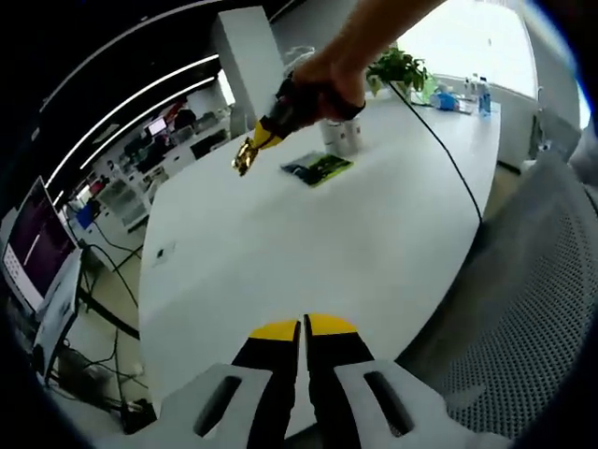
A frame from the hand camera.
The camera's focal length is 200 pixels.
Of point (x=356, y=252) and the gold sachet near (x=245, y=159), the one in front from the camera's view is point (x=356, y=252).
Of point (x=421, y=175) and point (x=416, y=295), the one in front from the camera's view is point (x=416, y=295).
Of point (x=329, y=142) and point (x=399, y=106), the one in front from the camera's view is point (x=329, y=142).
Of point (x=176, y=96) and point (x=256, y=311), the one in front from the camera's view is point (x=256, y=311).
